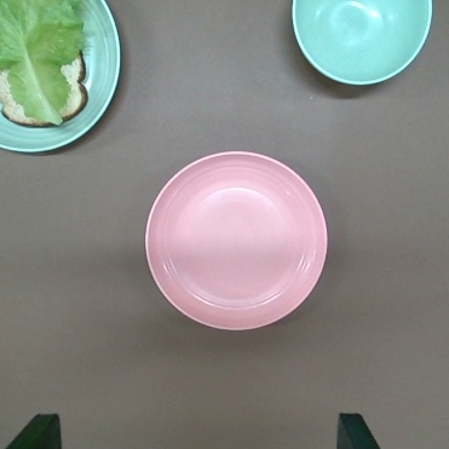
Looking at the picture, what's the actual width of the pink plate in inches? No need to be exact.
Approx. 8 in.
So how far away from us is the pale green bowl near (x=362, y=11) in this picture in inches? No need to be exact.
Approx. 19 in.
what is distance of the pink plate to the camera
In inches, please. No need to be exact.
Approx. 21 in.
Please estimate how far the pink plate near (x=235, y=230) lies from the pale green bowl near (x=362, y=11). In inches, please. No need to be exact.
Approx. 10 in.
